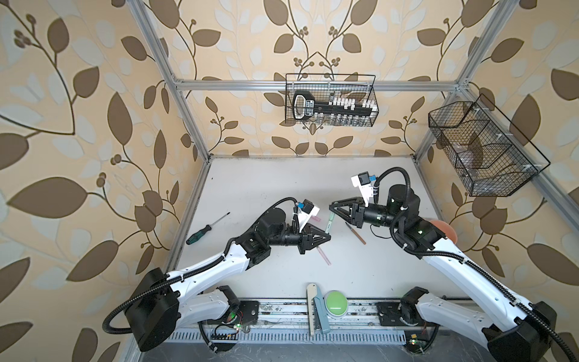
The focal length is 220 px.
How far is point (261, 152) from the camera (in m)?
1.240
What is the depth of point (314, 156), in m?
1.255
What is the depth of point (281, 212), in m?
0.602
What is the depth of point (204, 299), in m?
0.579
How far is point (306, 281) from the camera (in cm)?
81.4
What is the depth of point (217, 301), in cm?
60.9
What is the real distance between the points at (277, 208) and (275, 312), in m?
0.411
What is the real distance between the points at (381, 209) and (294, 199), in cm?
24.8
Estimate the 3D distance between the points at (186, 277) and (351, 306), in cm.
57.4
